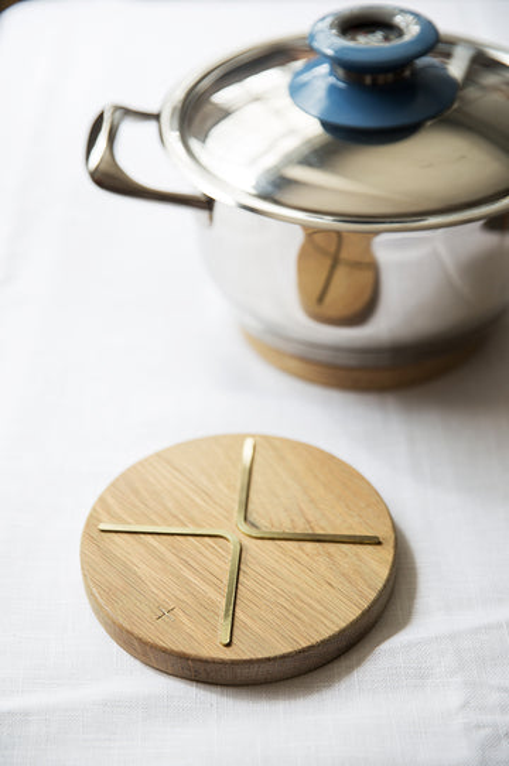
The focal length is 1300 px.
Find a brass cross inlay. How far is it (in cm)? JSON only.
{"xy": [236, 541], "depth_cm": 68.0}
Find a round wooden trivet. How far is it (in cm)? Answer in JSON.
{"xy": [270, 571], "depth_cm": 66.8}
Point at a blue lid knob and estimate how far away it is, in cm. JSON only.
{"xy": [373, 74], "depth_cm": 72.4}
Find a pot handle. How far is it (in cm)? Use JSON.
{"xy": [112, 168], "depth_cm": 73.3}
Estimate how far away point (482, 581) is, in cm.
68.7
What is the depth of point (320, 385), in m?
0.812
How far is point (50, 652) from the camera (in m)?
0.659
